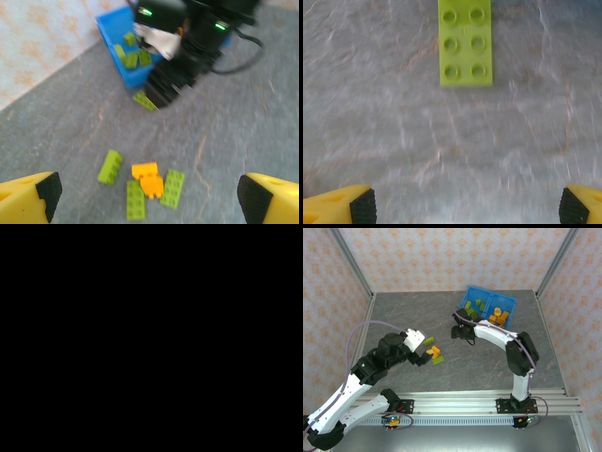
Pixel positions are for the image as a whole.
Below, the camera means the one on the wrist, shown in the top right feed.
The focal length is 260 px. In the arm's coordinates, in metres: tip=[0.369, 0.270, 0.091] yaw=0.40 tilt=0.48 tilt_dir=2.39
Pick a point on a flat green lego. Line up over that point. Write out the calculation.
Flat green lego: at (465, 30)
Where the gripper would land: (491, 151)
Offset right in the picture: about -0.013 m
Offset up in the picture: about 0.074 m
Picture right, in the arm's axes = (cos(yaw), sin(yaw)) = (cos(0.40), sin(0.40)) = (0.921, 0.389)
Picture up, in the arm's axes = (-sin(yaw), cos(yaw)) = (-0.389, 0.921)
Move = offset right * picture right + offset up * picture up = -0.013 * (0.921, 0.389) + 0.074 * (-0.389, 0.921) = (-0.041, 0.063) m
Target = tip + move = (0.369, 0.270) + (-0.041, 0.063) = (0.328, 0.333) m
Distance to move = sqrt((-0.041)^2 + 0.063^2) = 0.075 m
Lined up to begin with (within 0.02 m)? 0.075 >= 0.02, so no
